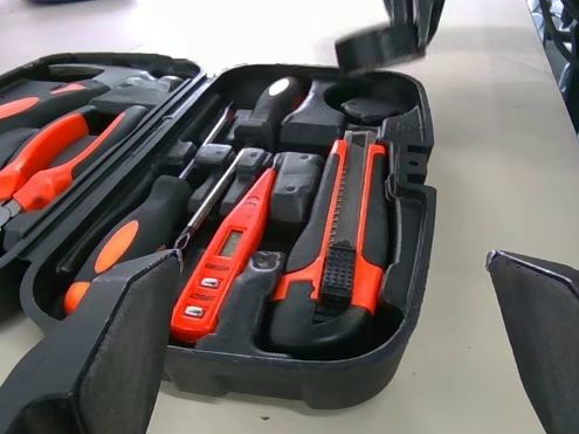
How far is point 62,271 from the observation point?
0.591 ft

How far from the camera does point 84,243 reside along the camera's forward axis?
0.193m

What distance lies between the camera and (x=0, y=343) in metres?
0.180

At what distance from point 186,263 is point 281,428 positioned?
8.0 centimetres

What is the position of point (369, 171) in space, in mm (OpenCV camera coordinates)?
(39, -22, 226)

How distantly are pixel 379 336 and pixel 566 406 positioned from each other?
8.4cm

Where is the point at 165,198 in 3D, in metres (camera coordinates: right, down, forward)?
(-0.057, -0.008, 0.216)

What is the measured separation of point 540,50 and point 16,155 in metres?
0.449

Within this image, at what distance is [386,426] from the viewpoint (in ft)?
0.487

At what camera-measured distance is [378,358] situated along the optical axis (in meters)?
0.137

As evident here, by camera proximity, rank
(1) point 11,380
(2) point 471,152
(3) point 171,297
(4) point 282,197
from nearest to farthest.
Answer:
(1) point 11,380
(3) point 171,297
(4) point 282,197
(2) point 471,152

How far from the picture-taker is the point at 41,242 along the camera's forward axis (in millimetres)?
186

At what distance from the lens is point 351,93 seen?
1.029ft

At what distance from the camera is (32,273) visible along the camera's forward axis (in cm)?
16.9

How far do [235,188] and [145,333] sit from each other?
0.153 metres

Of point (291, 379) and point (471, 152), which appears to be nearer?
point (291, 379)

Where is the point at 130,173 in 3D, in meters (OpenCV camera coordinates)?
(-0.077, -0.021, 0.227)

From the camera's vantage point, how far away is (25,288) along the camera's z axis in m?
0.163

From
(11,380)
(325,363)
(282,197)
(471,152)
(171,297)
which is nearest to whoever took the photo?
(11,380)

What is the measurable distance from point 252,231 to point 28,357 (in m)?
0.135

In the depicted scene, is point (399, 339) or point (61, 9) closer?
point (399, 339)

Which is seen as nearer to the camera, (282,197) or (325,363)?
(325,363)
